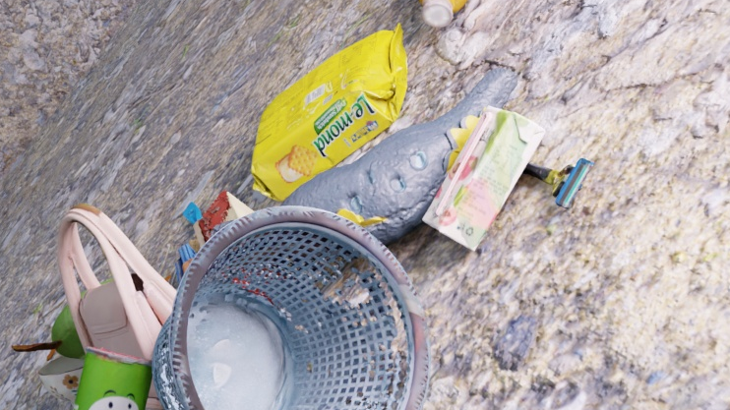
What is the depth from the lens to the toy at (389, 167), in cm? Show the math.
Edges: (286, 204), (511, 68)
True size across the line of sight: about 26.3 cm
Apparent size = sqrt((511 - 286)^2 + (204 - 68)^2) = 263 px
Focal length: about 900 px
Distance from the camera = focal length * true size / apparent size = 900 * 26.3 / 263 = 90.0 cm
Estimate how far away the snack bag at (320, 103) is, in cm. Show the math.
Edges: (250, 170), (406, 55)
True size across the line of sight: about 24.6 cm
Apparent size = sqrt((406 - 250)^2 + (170 - 55)^2) = 194 px
Distance from the camera = focal length * true size / apparent size = 900 * 24.6 / 194 = 114.1 cm
